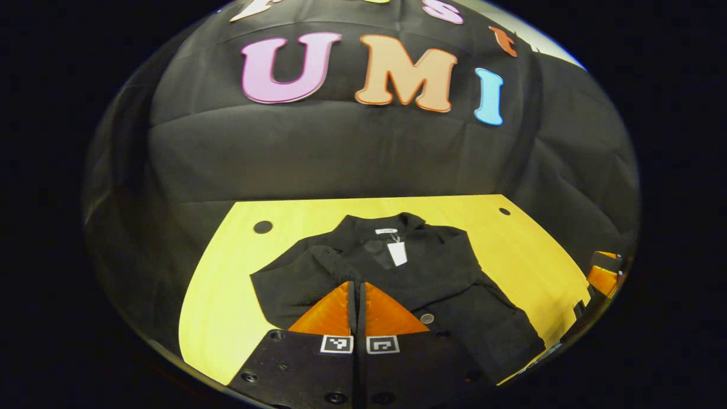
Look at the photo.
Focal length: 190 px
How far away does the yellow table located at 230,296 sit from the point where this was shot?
22.7 cm

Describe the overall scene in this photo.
A wide, round fisheye view shows a dark garment with a white tag laid out on a yellow table. Behind it hangs a black cloth backdrop with colourful letters on it. Two orange gripper fingers reach in from the bottom of the view.

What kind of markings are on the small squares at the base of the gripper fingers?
Black-and-white blocky marker patterns

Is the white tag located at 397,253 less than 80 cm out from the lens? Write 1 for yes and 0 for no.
1

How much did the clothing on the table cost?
Can't tell from the photo

